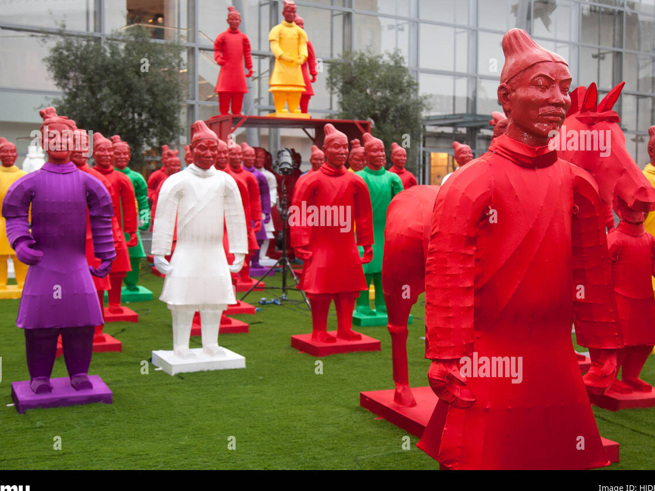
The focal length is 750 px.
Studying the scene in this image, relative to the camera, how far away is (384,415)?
4.85 meters

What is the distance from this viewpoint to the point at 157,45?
14.9m

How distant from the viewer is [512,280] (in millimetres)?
2781

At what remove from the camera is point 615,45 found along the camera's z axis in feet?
83.4

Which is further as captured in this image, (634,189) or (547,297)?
(634,189)

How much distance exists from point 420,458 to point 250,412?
1340mm

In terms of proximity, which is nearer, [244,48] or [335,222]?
[335,222]

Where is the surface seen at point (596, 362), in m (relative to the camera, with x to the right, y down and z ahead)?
(1.09, 0.48, 3.07)

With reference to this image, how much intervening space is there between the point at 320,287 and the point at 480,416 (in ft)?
13.1

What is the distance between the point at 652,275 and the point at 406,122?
12.1m

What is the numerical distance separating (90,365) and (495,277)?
14.4ft

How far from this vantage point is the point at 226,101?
11.1 m

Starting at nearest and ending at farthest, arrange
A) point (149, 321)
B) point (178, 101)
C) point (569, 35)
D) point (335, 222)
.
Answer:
point (335, 222) → point (149, 321) → point (178, 101) → point (569, 35)

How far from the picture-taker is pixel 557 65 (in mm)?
2805

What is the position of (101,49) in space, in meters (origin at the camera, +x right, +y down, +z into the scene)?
(-4.27, -3.72, 14.17)

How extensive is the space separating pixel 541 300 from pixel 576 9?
2396 cm

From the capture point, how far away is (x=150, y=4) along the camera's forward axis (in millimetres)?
17571

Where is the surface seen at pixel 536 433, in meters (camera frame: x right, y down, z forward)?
(0.77, 0.70, 2.79)

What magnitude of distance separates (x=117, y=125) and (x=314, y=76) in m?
4.34

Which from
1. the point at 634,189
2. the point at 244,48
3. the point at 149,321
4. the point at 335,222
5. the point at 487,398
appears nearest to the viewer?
the point at 487,398

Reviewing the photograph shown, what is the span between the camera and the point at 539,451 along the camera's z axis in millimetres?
2785

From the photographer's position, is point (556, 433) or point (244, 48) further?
point (244, 48)

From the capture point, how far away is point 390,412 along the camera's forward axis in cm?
477
